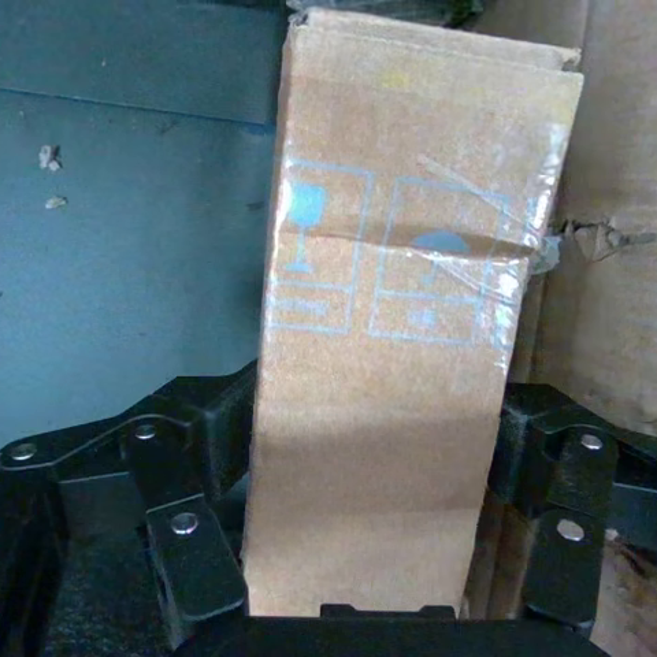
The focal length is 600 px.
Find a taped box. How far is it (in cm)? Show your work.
Location: (426, 110)
Endpoints: (263, 309), (512, 337)
Size in pixels = √((512 − 263)² + (337 − 309)²) = 251 px
True size ≈ 5.0 cm
Distance from the camera = focal length × true size ÷ size in pixels = 600 × 5.0 ÷ 251 = 12.0 cm
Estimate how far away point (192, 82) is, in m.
0.223
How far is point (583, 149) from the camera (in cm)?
14.0
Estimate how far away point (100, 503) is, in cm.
10.4
